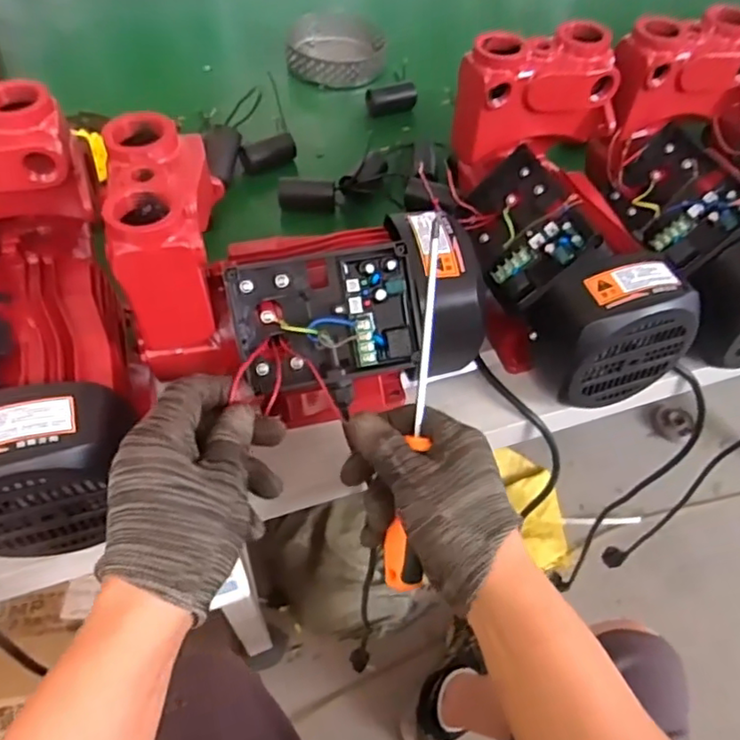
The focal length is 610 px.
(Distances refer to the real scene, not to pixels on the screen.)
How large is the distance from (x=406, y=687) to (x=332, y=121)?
0.901 m

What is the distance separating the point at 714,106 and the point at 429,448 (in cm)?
42.7

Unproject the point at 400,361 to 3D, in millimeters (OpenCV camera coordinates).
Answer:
(22, -6, 430)

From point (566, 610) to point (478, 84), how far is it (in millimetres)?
373

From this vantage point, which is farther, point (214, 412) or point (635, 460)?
point (635, 460)

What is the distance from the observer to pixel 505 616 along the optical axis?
0.346m

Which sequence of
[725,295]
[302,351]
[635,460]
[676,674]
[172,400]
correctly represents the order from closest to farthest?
[172,400]
[302,351]
[725,295]
[676,674]
[635,460]

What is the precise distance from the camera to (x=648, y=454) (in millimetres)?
1350

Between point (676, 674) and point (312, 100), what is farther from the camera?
point (312, 100)

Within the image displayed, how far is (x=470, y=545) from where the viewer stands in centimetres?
34.9

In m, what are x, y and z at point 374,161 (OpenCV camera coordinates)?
(0.006, -0.229, 0.671)

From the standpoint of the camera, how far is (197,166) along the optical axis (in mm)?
368

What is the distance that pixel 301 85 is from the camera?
0.804m

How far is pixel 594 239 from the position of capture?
0.429m

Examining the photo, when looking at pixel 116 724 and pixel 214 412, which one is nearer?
pixel 116 724

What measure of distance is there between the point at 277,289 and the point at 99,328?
0.122 meters

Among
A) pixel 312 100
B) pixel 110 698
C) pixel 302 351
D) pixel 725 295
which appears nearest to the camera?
pixel 110 698

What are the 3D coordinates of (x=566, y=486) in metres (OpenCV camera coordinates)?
(0.429, 0.254, 1.310)

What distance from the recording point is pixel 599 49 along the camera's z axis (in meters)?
0.466

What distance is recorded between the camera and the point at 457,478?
0.364 meters

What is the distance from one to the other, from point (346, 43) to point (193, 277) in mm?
626

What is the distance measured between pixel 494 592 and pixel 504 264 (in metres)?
0.250

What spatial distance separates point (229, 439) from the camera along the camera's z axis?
354 millimetres
